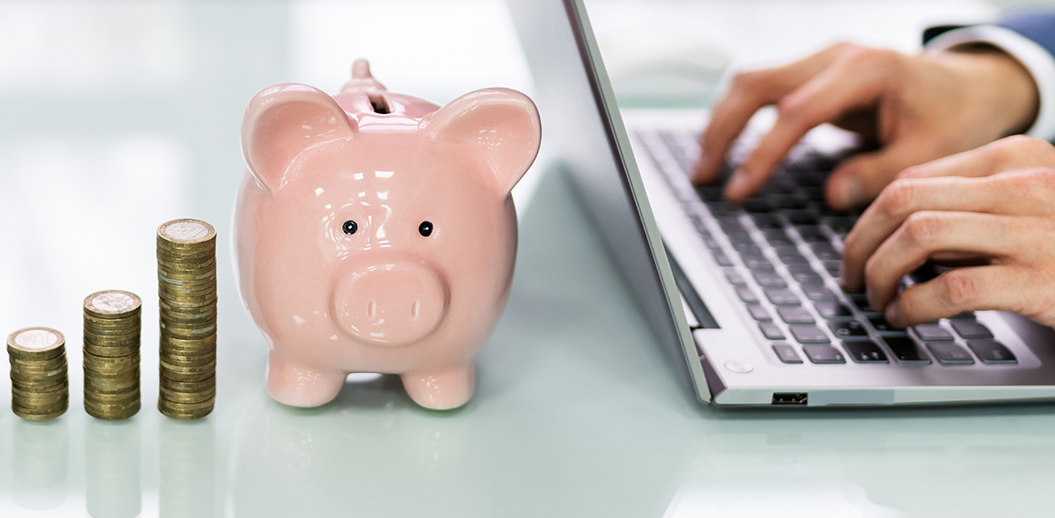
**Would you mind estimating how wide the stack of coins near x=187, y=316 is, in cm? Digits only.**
2.1

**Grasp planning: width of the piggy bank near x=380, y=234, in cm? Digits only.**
12.4

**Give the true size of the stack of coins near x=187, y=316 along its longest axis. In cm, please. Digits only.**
7.9

